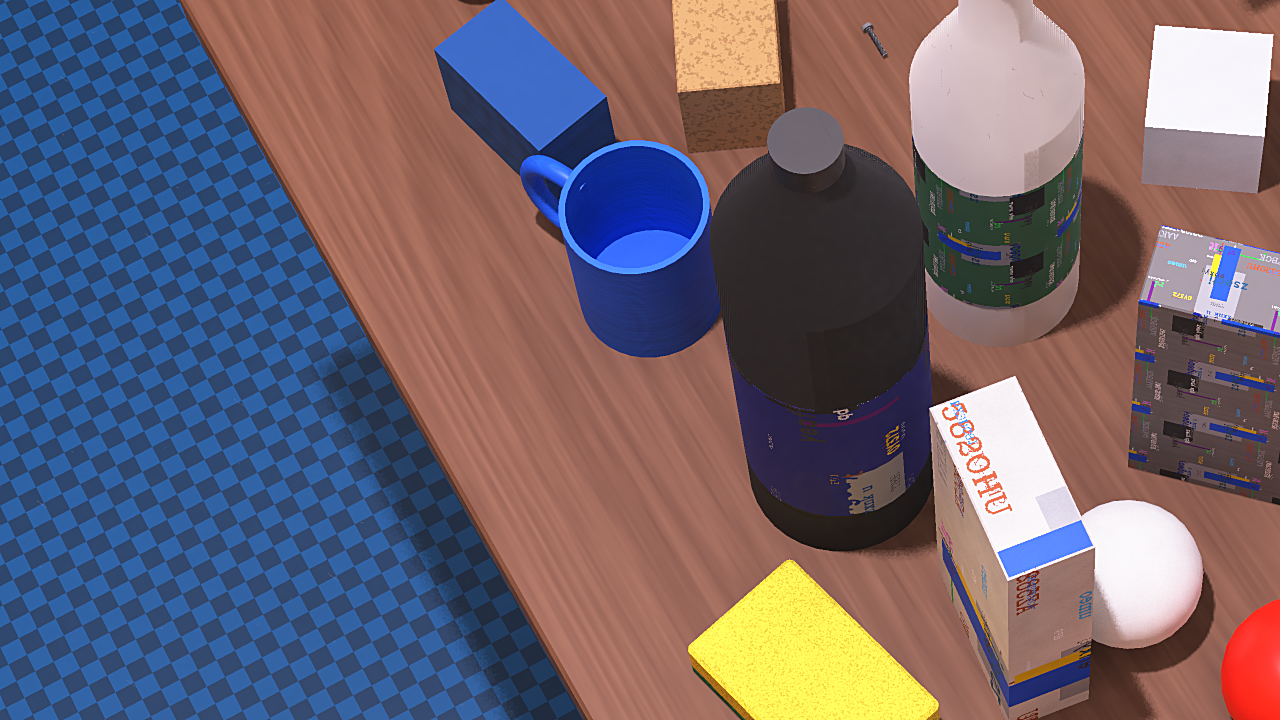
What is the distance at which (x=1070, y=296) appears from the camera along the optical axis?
1.662m

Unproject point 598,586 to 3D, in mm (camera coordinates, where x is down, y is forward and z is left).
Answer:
(106, 1634, 19)

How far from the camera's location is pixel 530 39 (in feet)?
5.577

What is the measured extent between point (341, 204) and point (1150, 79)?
40.2 cm

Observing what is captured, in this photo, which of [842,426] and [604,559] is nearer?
[842,426]

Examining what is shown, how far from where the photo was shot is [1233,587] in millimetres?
1603

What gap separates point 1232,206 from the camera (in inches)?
66.47

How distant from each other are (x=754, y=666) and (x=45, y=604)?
3.059 ft

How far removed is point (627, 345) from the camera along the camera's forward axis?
5.496 feet

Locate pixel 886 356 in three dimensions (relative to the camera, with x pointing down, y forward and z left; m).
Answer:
(-0.001, 1.464, -0.103)

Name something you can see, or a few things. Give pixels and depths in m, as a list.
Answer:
- block [522,92]: 1.687 m
- box [727,71]: 1.679 m

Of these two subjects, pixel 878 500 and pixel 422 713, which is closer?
pixel 878 500

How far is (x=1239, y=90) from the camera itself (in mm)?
1652

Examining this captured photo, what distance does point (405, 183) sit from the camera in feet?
5.706

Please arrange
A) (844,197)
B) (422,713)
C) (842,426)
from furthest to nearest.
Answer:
(422,713) → (842,426) → (844,197)

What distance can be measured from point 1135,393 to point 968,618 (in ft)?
0.415

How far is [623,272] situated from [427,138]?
188mm

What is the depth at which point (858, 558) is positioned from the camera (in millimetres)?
1627
